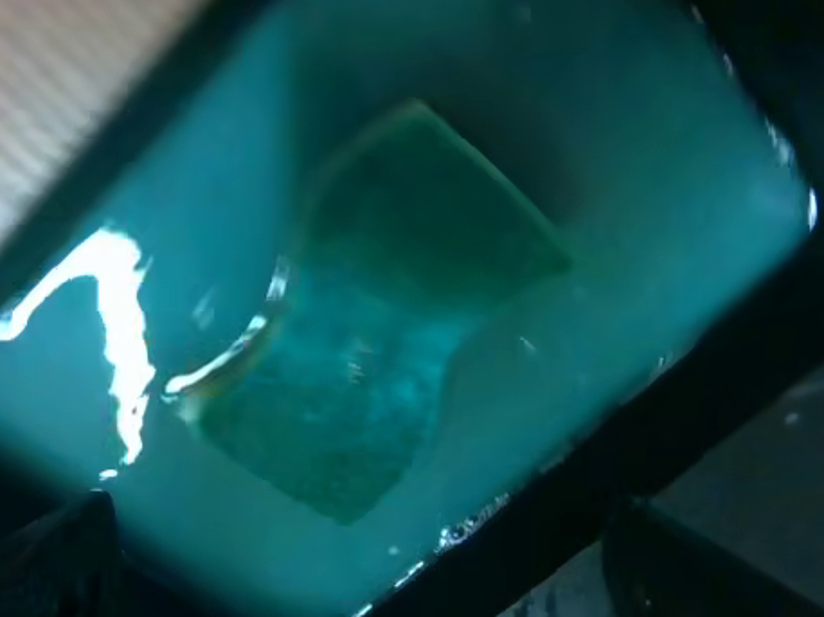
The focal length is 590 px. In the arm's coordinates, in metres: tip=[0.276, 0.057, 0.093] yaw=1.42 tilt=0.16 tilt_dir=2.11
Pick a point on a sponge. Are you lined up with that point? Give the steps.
Sponge: pixel (376, 335)
Where the gripper would land: (324, 333)
Offset right in the image ~ 0.016 m
Offset up in the image ~ -0.001 m
Image right, in the arm's axes = (cos(yaw), sin(yaw)) = (cos(1.42), sin(1.42)) = (0.150, 0.989)
Image up, in the arm's axes = (-sin(yaw), cos(yaw)) = (-0.989, 0.150)
Move = offset right * image right + offset up * image up = 0.016 * (0.150, 0.989) + (-0.001) * (-0.989, 0.150) = (0.003, 0.016) m
Goal = tip + move = (0.276, 0.057) + (0.003, 0.016) = (0.279, 0.073) m
Distance to move = sqrt(0.003**2 + 0.016**2) = 0.016 m
Lined up (within 0.02 m)? 0.016 < 0.02, so yes
